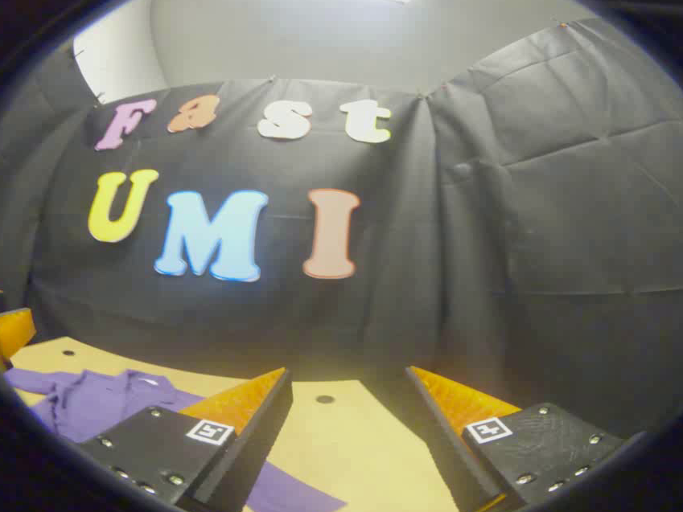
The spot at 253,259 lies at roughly 0.721 meters from the camera.
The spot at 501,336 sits 0.538 meters from the camera.
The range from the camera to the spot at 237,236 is 0.714 meters.
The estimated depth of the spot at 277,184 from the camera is 0.787 meters.
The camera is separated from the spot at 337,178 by 0.834 meters.
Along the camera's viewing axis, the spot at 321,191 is 0.811 meters out.
